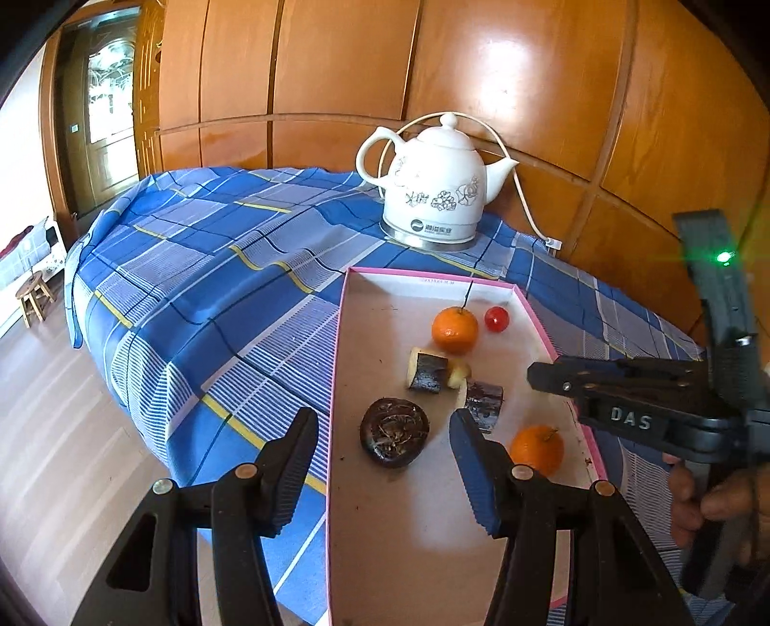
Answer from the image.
1. Suppose you list the objects from nearest to farthest relative to the camera. Is the white ceramic kettle at [433, 193] listed later than the dark round fruit at [395, 431]?
A) no B) yes
B
2. With two side-by-side cameras at this spot, which would have the bigger pixel offset between views: the dark round fruit at [395, 431] or the white ceramic kettle at [433, 193]?
A) the white ceramic kettle B) the dark round fruit
B
3. If the items were listed from top to bottom as they appear in the image, would the small red fruit at [497, 319] come before the white ceramic kettle at [433, 193]?
A) yes B) no
B
4. In top-left-origin pixel coordinates, would checking whether the y of the dark round fruit at [395, 431] is below the y of the white ceramic kettle at [433, 193] numerically return true?
A) no B) yes
A
